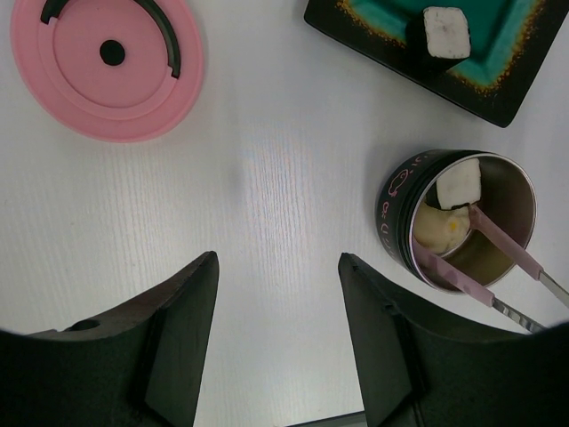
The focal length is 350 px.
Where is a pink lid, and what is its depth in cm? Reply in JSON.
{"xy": [113, 67], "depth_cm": 23.9}
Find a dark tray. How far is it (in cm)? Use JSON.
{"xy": [512, 31], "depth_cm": 29.6}
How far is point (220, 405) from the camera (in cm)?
33.9
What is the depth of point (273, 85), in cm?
27.9
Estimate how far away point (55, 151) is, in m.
0.258
